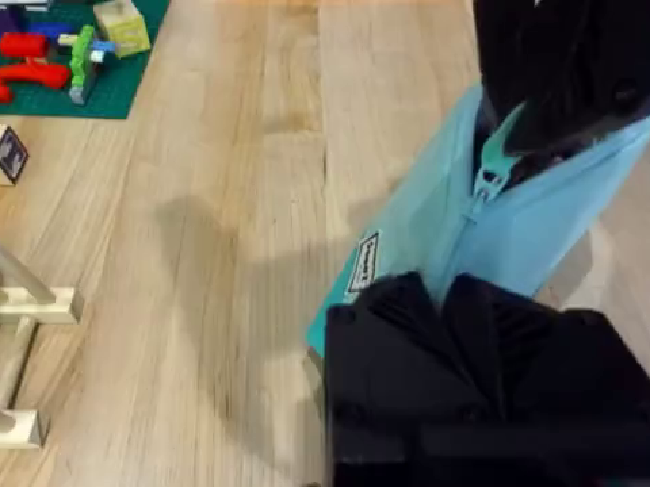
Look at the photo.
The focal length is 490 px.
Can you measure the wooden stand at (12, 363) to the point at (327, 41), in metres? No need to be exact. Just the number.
0.34
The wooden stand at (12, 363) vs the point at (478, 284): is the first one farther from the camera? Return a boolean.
True
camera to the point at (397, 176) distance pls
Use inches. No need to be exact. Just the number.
14
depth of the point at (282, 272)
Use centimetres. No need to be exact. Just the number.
30
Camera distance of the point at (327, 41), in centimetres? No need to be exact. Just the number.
43
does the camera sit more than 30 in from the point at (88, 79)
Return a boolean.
False
